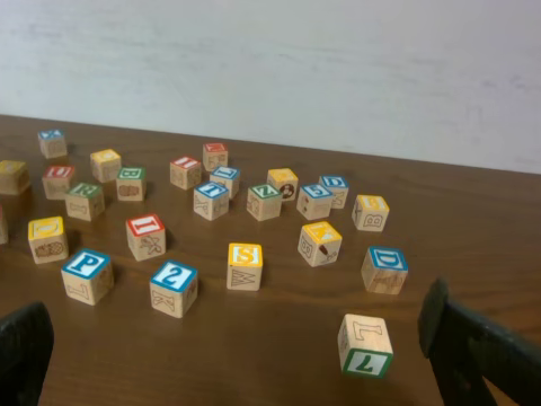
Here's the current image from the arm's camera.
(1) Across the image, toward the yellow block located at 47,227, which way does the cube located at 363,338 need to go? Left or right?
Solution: left
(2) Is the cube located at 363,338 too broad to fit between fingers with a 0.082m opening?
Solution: no
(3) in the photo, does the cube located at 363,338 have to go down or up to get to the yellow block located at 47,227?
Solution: up
